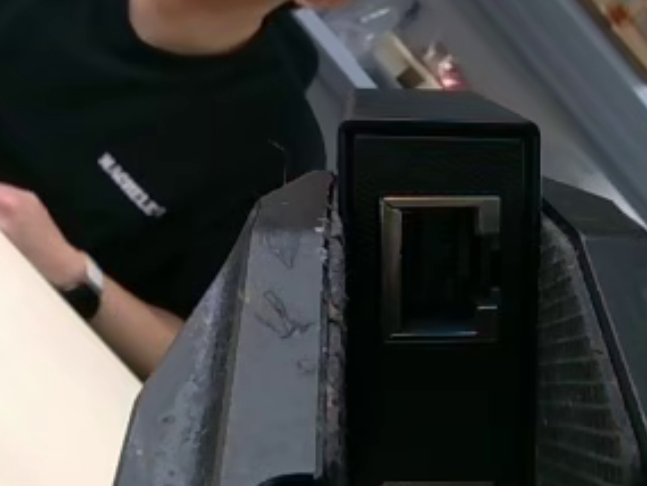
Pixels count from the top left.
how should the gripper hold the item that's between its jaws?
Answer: Grip it firmly by its flat sides and keep the jaws clear of the port opening.
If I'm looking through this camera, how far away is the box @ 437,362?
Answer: roughly 87 mm
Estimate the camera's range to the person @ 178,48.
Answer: roughly 842 mm
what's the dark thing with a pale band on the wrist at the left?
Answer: A watch or fitness band
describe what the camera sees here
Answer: A gripper's dark, worn jaws hold a black box with a metal-rimmed port facing the camera, while someone in a black t-shirt is beside a pale surface in the background.
